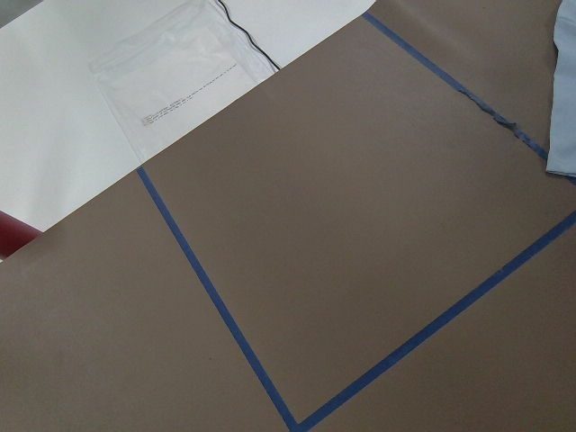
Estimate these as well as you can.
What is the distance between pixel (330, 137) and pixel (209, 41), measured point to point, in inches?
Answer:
16.3
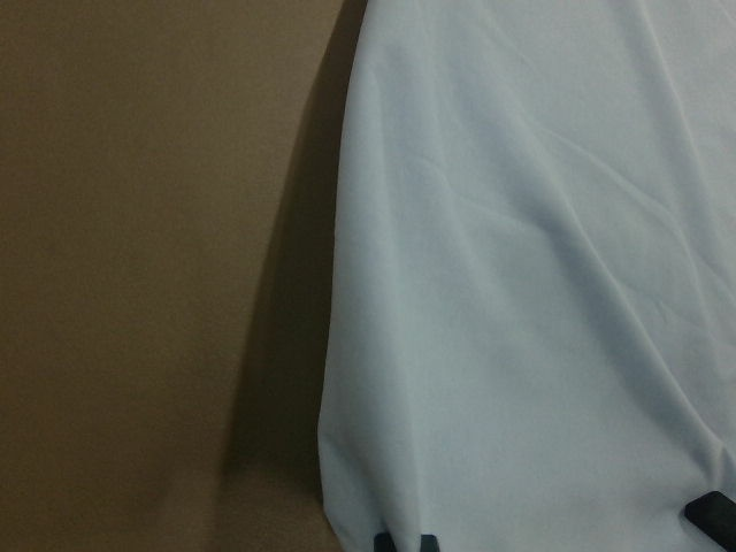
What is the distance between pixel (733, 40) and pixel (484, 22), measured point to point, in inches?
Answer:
9.2
